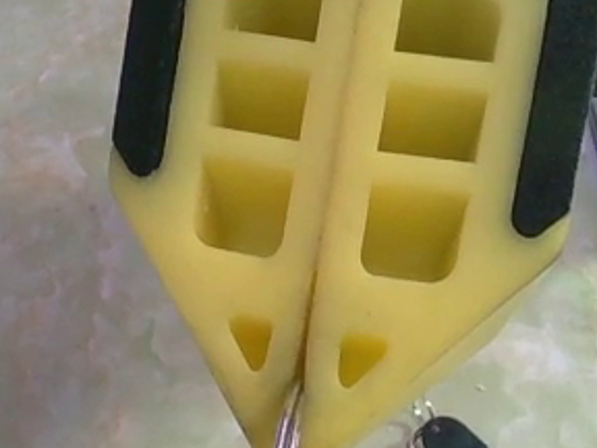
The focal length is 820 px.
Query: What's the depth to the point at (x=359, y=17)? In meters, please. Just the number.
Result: 0.088
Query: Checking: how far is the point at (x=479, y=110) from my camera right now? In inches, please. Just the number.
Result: 3.5
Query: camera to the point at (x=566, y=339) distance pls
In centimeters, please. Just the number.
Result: 36.9
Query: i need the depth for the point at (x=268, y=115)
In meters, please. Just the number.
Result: 0.095
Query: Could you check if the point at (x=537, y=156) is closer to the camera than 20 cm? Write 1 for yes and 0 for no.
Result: 1
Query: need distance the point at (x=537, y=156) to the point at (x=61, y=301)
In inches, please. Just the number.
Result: 12.9
